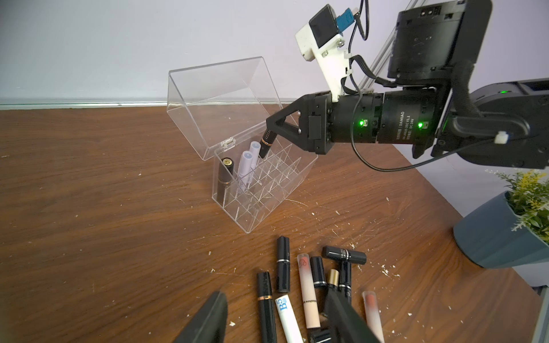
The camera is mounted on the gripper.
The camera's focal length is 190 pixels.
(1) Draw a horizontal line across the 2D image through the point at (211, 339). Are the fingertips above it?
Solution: yes
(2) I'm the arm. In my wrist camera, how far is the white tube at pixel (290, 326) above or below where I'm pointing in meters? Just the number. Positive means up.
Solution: -0.165
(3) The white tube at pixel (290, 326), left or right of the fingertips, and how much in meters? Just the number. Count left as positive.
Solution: -0.020
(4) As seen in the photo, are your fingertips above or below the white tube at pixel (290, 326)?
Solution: above
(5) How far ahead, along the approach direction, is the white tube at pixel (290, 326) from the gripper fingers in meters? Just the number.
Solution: 0.078
